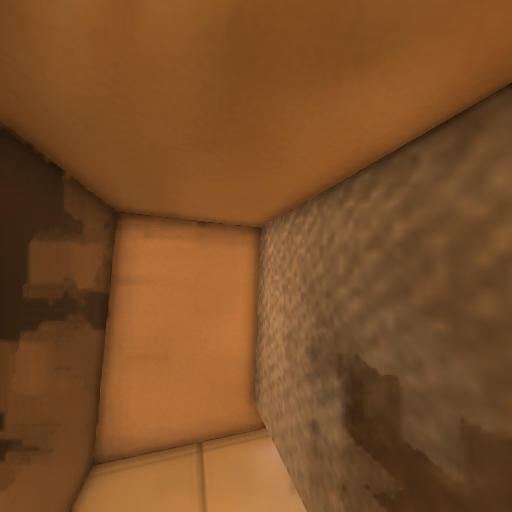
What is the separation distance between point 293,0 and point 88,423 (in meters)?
0.47

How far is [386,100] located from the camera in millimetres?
106

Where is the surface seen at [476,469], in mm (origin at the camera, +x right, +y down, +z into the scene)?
(106, 102, 96)

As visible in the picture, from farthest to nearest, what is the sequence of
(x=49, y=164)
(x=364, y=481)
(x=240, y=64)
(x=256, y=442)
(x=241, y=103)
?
(x=256, y=442), (x=49, y=164), (x=364, y=481), (x=241, y=103), (x=240, y=64)

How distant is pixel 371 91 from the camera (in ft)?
0.33

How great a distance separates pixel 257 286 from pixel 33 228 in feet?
1.05

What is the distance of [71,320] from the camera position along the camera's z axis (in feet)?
0.75

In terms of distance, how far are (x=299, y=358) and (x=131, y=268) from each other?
30.2cm

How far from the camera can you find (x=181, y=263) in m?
0.37

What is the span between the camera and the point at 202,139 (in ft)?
0.47

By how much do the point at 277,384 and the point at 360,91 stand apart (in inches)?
13.51

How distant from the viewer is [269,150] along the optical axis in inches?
6.02

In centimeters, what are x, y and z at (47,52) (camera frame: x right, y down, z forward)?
(-9.1, -8.9, 8.8)

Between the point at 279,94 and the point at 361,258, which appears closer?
the point at 279,94

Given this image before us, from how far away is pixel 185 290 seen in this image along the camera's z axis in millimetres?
369

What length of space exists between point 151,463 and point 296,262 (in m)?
0.39

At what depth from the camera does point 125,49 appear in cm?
8.6

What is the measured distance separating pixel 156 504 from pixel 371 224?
427mm

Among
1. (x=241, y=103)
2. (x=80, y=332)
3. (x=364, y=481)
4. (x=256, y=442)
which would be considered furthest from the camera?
(x=256, y=442)

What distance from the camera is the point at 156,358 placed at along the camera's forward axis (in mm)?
347

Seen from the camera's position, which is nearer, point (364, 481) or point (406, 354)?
point (406, 354)

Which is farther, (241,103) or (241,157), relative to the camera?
(241,157)

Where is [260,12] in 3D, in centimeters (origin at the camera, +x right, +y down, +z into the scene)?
(0.2, -8.7, 7.2)
